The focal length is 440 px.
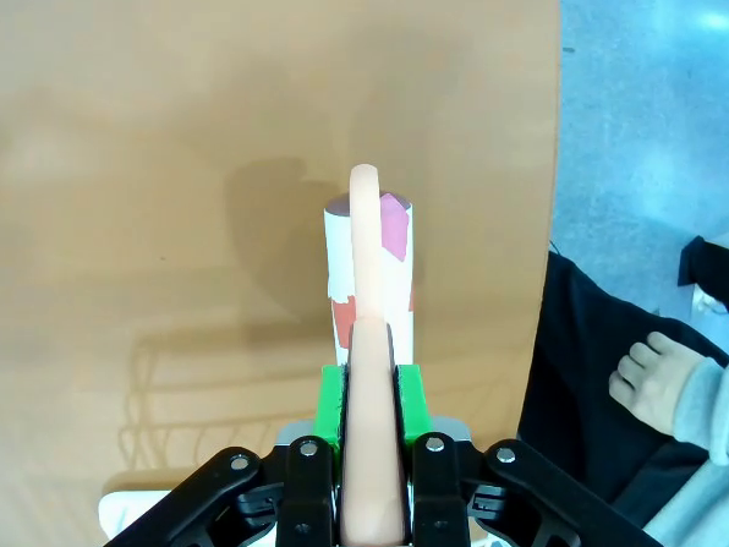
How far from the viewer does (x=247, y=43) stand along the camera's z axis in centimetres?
21.1

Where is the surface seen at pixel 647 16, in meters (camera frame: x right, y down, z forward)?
(0.925, -0.841, 1.064)

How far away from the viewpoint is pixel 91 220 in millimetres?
220

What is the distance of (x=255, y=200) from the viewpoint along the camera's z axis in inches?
9.47

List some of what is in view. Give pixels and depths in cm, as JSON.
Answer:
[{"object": "table", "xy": [158, 157], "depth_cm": 21.9}, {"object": "roller", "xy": [371, 261], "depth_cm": 17.1}]

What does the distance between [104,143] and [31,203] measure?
2.38 inches

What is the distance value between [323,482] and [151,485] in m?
0.268

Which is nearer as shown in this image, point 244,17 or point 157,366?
point 244,17

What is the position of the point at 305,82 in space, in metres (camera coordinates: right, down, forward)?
(-0.032, -0.104, 0.226)

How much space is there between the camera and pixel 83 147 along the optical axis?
0.675ft

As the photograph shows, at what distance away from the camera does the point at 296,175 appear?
242 millimetres

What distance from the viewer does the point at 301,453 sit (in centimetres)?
10.8

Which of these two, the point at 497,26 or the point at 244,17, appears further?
the point at 497,26

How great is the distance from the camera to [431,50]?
0.770ft

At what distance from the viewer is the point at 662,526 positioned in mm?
347

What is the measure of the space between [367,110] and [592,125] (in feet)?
3.905

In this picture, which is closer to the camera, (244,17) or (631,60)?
(244,17)

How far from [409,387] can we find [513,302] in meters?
0.192
